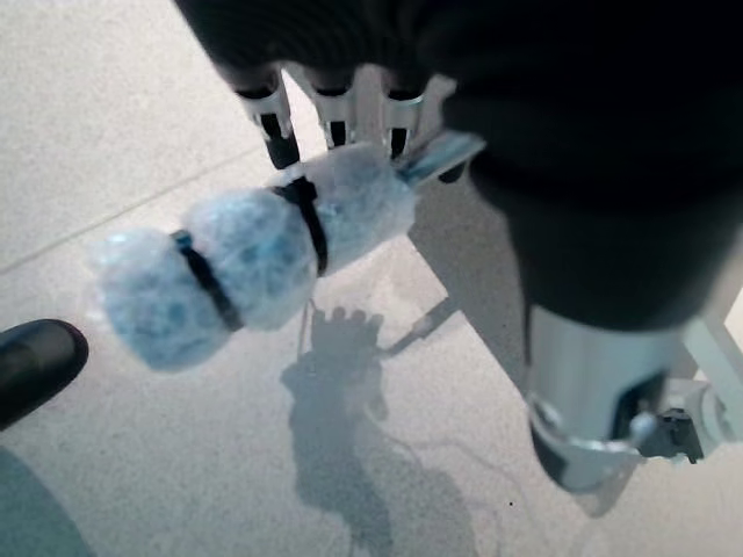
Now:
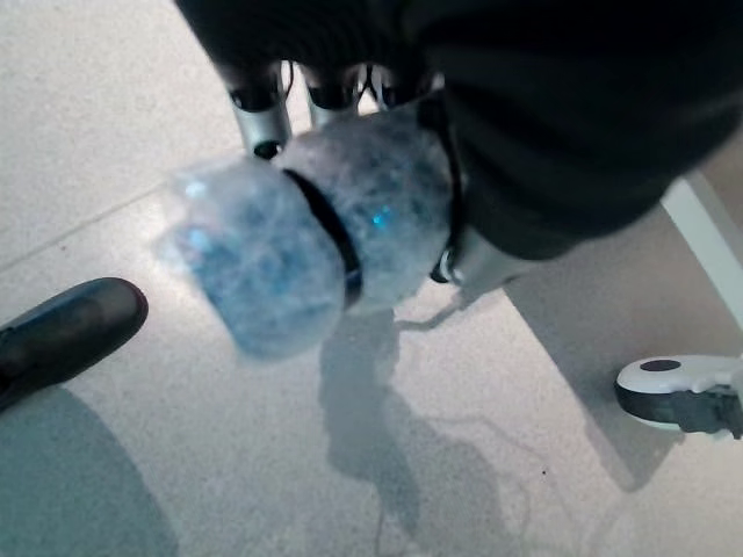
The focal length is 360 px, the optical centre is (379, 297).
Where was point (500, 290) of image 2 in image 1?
[462, 316]
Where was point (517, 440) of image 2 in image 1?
[483, 471]
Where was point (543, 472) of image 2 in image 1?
[511, 503]
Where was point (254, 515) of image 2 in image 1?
out of view
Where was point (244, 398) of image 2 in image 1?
[194, 444]
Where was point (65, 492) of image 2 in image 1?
out of view
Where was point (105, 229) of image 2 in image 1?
[41, 267]
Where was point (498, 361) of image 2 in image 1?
[462, 390]
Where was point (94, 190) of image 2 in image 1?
[31, 226]
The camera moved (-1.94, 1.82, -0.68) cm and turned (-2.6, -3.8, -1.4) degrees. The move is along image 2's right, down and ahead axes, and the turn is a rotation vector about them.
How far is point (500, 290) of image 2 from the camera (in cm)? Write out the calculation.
Match in image 1: (462, 316)
Lens distortion: small
Corrected for the turn = (462, 316) rotated by (2.6, 3.8, 1.4) degrees = (487, 302)
Shift in x = 487 − 500 = -13 px
Pixels from centre = 487 − 379 = 108 px
Depth = (focal length × move right − pixels from centre × move ahead) / shift = (360 × (-1.94) − 108 × (-0.68)) / (-13) = (-698.4 − (-73.44)) / (-13) = -624.96 / (-13) = 48.1 cm
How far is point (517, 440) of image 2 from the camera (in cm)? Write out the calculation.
Match in image 1: (483, 471)
Lens distortion: small
Corrected for the turn = (483, 471) rotated by (2.6, 3.8, 1.4) degrees = (503, 457)
Shift in y = 457 − 440 = 17 px
Pixels from centre = 457 − 297 = 160 px
Depth = (focal length × move down − pixels from centre × move ahead) / shift = (360 × 1.82 − 160 × (-0.68)) / 17 = (655.2 − (-108.8)) / 17 = 764 / 17 = 44.9 cm
